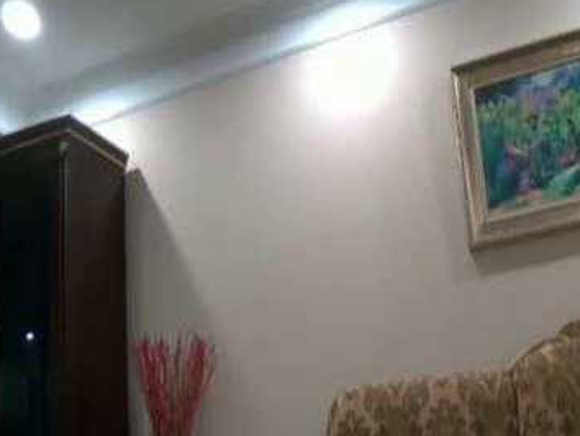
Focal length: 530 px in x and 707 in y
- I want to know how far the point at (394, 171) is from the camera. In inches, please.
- Close to 96.5 inches.
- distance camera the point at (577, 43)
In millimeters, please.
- Approximately 2196 millimeters.
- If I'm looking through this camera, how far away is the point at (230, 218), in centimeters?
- About 276.3 centimeters.
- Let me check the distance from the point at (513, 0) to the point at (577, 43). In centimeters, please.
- 34.0 centimeters or so.
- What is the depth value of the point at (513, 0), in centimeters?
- 239.3 centimeters from the camera.
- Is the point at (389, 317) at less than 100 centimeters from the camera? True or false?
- false
